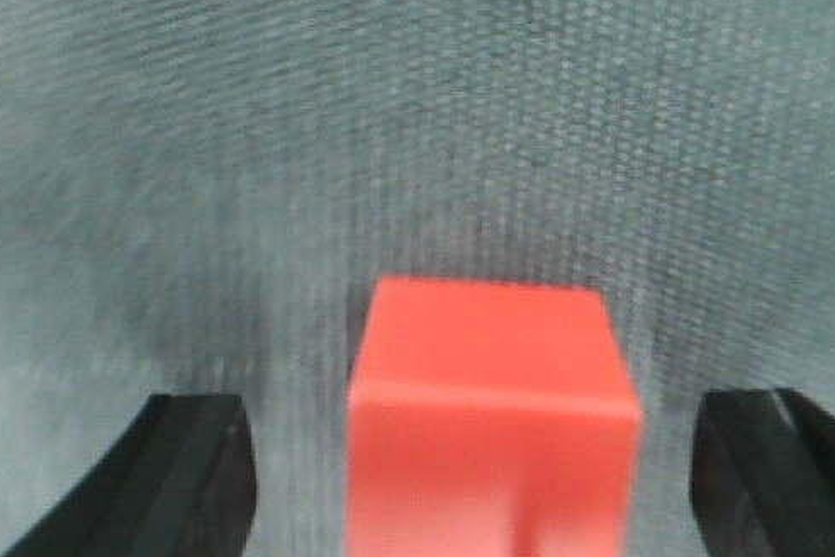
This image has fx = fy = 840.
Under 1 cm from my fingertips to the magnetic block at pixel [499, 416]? No
